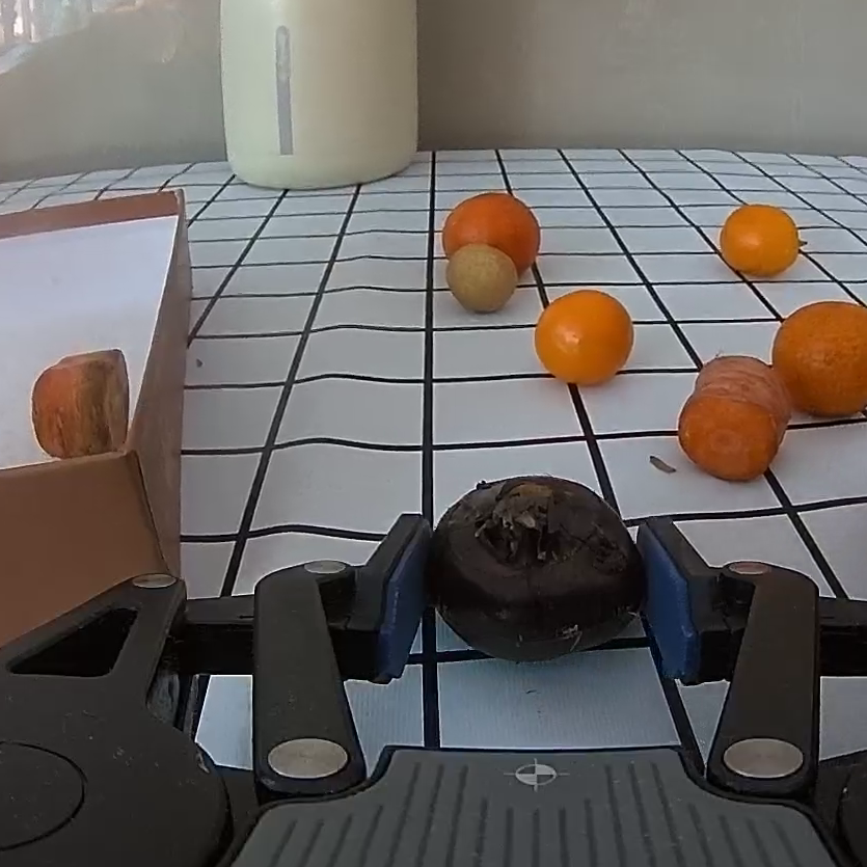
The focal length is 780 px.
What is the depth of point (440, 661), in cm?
14.9
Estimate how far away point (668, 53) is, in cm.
58.7
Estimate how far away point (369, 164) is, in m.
0.477
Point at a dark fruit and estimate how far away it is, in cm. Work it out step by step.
Position in the image: (535, 566)
Opposite edges: (431, 578), (640, 558)
Span in the image = √((640 − 431)² + (578 − 558)²) = 210 px
Physical span ≈ 3.6 cm
Depth = focal length × physical span ÷ span in the image = 780 × 3.6 ÷ 210 = 13.4 cm
